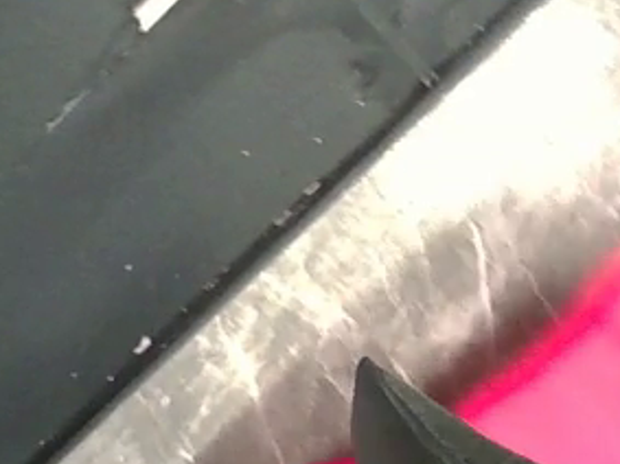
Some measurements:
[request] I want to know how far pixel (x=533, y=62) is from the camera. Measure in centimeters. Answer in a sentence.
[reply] The camera sees pixel (x=533, y=62) at a depth of 23.5 centimeters.
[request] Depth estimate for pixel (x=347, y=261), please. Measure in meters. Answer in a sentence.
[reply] The depth of pixel (x=347, y=261) is 0.239 meters.
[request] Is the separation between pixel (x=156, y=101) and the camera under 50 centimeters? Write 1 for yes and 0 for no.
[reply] 1
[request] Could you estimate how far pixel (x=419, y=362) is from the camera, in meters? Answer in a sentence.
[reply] Along the camera's viewing axis, pixel (x=419, y=362) is 0.246 meters out.
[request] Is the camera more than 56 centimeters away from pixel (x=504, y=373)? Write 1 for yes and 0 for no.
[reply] 0
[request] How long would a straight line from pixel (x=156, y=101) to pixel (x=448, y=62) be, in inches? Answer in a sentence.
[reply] The distance from pixel (x=156, y=101) to pixel (x=448, y=62) is 3.0 inches.
